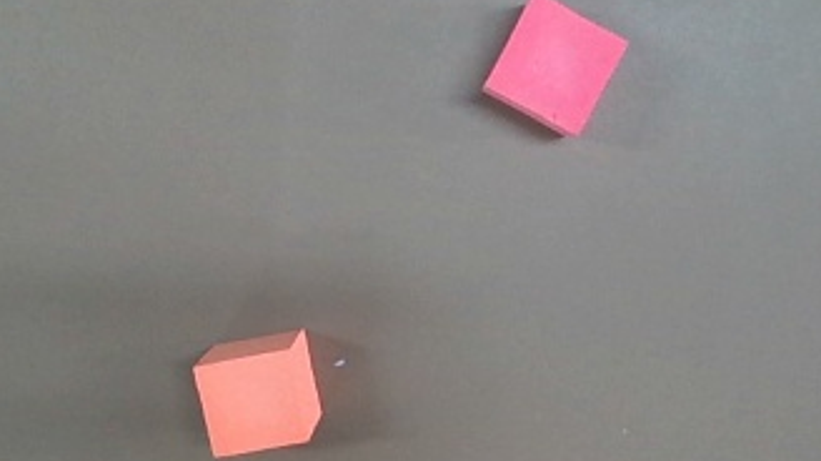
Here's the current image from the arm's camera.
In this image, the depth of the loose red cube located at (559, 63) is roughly 55 cm.
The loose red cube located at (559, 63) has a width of 6 cm.
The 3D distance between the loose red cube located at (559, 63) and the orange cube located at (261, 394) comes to 26 cm.
